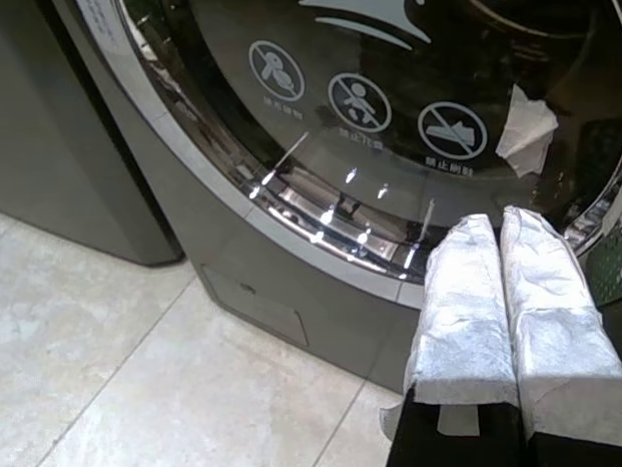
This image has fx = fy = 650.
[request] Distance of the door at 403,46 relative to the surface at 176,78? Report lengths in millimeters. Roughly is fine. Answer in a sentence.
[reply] The estimated distance from the door at 403,46 to the surface at 176,78 is 256 mm.
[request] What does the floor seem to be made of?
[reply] The floor seems to be made of stone or ceramic tiles.
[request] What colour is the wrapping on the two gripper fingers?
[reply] The wrapping is silvery white.
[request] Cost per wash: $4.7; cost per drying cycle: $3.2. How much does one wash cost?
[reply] One wash costs $4.7.
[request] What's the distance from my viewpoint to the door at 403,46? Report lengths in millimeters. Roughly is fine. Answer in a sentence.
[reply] The door at 403,46 has a depth from the camera of 429 mm.
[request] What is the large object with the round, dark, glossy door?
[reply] It looks like a front-loading washing machine or dryer.
